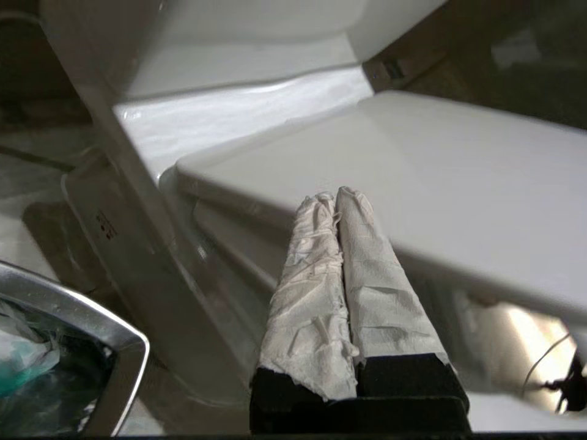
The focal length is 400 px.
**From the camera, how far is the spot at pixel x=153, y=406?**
0.680 meters

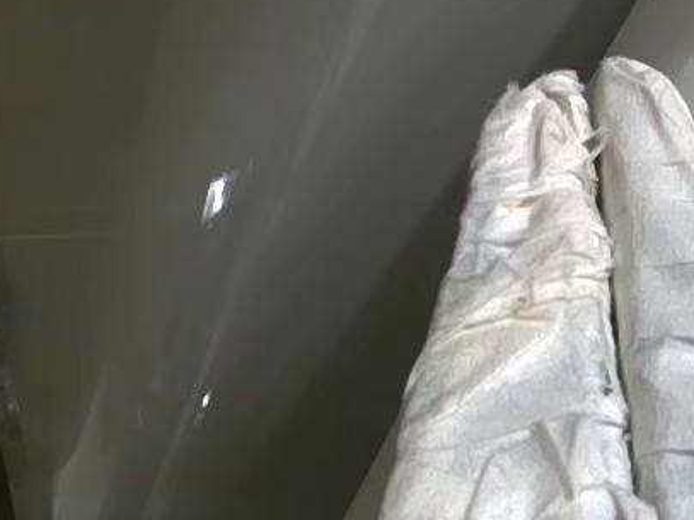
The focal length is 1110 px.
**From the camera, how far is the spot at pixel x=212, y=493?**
0.263 meters

